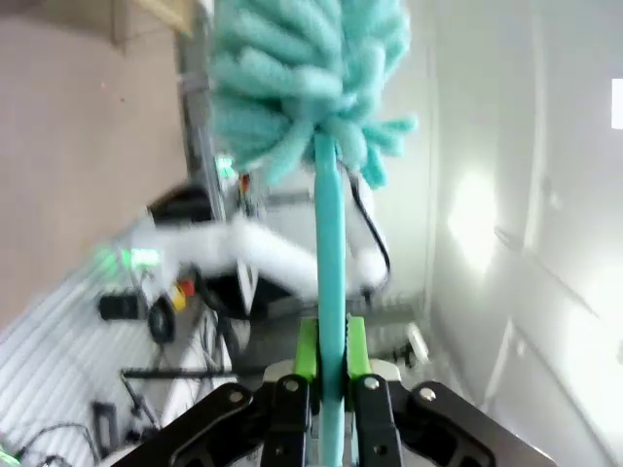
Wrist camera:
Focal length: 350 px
Operator: The spot at pixel (x=511, y=46) — depth? (Unit: m) Tell me briefly.
Robot: Approximately 1.83 m.
Operator: What's the depth of the spot at pixel (x=81, y=154) in this frame? (Unit: m) Answer in a sentence.
Robot: The camera is 0.49 m from the spot at pixel (x=81, y=154).
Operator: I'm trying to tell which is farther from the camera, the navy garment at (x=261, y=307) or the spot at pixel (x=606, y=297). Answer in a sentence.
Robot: I don't see a navy garment.
Operator: Where in the image do you see the teal fluffy duster, and how far from the camera (in m)?
Robot: (x=307, y=73), 0.11 m
